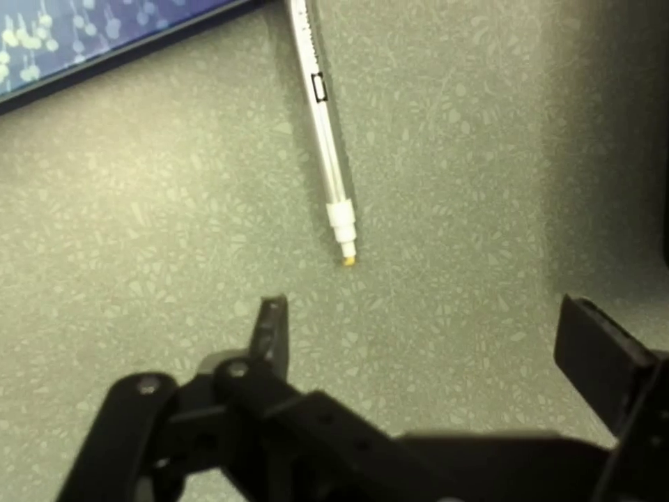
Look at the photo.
Prompt: Estimate the distance that separates pixel <359, 473> and pixel <465, 150>.
A: 168 mm
B: 44 mm
C: 69 mm
D: 107 mm
Response: A

Prompt: distance camera pixel <465, 150>
A: 457 mm
B: 218 mm
Response: B

Prompt: Distance of pixel <85, 457> from the lens?
A: 87 mm
B: 130 mm
Response: A

Prompt: Find the real distance, not the image one, between pixel <85, 457> and pixel <207, 21>.
A: 370 mm
B: 246 mm
C: 164 mm
Response: C

Prompt: Which is at a greater distance from the camera, pixel <515, 457> or pixel <474, 72>?
A: pixel <474, 72>
B: pixel <515, 457>
Response: A

Prompt: how far is it pixel <605, 289> to pixel <515, 457>
A: 110 mm
B: 177 mm
C: 68 mm
D: 286 mm
Response: B

Prompt: For this image, determine the depth of pixel <359, 473>.
A: 160 mm
B: 78 mm
C: 328 mm
Response: B

Prompt: distance camera pixel <605, 289>
A: 240 mm
B: 26 mm
C: 54 mm
D: 114 mm
Response: A

